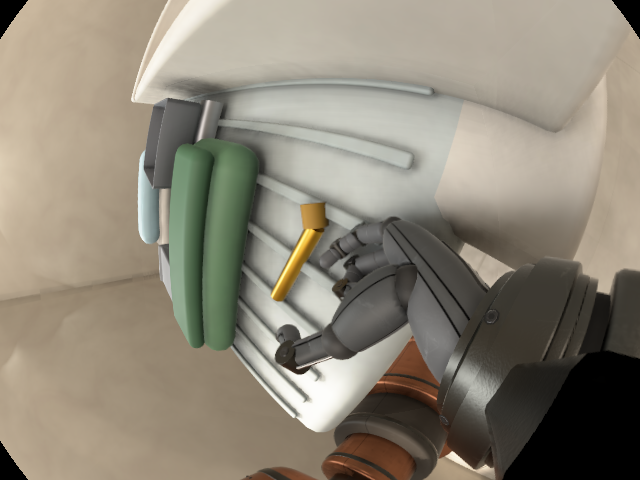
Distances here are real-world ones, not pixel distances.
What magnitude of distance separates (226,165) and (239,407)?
126.5 cm

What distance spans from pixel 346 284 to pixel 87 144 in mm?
1792

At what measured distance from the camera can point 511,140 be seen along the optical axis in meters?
0.092

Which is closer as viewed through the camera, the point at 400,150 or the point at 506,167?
the point at 506,167

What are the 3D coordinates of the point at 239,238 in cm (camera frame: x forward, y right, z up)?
(23.7, -8.8, 0.2)

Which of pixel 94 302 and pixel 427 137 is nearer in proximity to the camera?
pixel 427 137

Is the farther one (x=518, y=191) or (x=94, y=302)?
(x=94, y=302)

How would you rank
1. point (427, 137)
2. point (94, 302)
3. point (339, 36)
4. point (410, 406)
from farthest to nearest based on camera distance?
point (94, 302), point (410, 406), point (427, 137), point (339, 36)

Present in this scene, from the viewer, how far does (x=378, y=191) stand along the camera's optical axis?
6.10 inches

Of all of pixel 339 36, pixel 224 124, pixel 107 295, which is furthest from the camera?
pixel 107 295

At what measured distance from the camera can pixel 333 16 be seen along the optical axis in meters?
0.068

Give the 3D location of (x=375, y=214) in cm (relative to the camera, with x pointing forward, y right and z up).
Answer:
(15.9, 4.0, 1.8)

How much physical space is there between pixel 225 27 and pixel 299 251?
0.580ft

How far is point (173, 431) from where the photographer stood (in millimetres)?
653

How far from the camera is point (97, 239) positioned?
1.119 m

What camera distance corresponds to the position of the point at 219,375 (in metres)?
1.078

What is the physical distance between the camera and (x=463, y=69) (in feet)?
0.241

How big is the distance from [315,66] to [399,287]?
165mm

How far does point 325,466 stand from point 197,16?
28.94 inches

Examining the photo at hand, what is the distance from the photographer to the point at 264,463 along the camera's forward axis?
679mm

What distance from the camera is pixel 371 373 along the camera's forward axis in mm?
183

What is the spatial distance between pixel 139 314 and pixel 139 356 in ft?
1.228

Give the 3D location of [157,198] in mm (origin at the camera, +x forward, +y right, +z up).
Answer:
(458, -402, 103)
